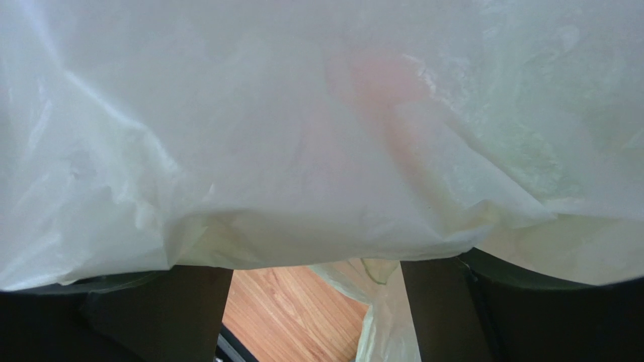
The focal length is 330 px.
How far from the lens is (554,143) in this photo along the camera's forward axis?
169mm

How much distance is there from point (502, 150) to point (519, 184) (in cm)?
2.1

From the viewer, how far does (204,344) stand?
105 millimetres

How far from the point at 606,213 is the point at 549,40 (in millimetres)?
96

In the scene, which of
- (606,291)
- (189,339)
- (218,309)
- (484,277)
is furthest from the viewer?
(218,309)

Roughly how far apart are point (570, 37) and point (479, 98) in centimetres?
5.0

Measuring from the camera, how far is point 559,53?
0.161 meters

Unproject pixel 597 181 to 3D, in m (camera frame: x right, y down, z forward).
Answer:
(0.148, 0.001, 0.169)

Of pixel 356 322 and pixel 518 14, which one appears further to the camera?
pixel 356 322

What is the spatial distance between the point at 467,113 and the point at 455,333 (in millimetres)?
125

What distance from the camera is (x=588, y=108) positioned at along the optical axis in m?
0.165

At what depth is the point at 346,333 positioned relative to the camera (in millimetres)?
268

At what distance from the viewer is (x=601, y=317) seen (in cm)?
4.5

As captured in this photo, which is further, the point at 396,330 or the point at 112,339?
the point at 396,330

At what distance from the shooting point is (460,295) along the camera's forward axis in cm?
8.1

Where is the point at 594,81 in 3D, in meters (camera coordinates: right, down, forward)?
(0.140, -0.050, 0.162)

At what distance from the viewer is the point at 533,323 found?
0.054m

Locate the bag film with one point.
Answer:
[302,151]
